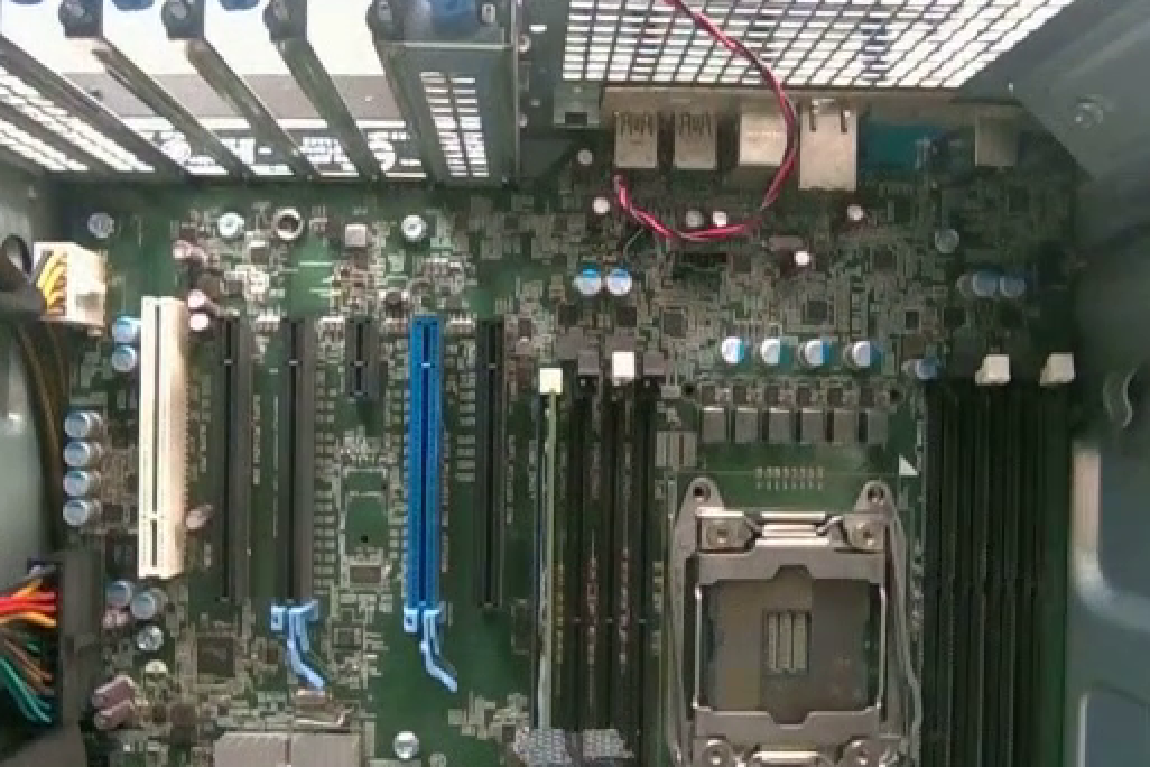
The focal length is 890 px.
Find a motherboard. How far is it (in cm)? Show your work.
Location: (462, 478)
Edges: (78, 529), (1053, 524)
Size in pixels = √((1053 − 78)² + (529 − 524)²) = 975 px
Physical size ≈ 31.1 cm
Depth = focal length × physical size ÷ size in pixels = 890 × 31.1 ÷ 975 = 28.4 cm
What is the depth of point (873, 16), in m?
0.201
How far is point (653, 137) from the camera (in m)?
0.265
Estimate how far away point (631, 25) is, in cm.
21.0
